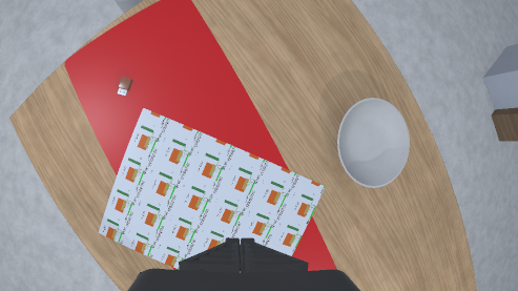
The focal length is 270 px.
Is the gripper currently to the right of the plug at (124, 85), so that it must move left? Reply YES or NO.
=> YES.
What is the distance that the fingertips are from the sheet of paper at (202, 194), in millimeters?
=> Approx. 236 mm.
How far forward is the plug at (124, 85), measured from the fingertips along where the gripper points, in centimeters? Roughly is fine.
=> Approx. 21 cm.
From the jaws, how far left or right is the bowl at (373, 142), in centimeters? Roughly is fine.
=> 22 cm right.
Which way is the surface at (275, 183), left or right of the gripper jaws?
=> Right.
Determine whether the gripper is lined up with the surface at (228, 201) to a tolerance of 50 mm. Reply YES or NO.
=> YES.
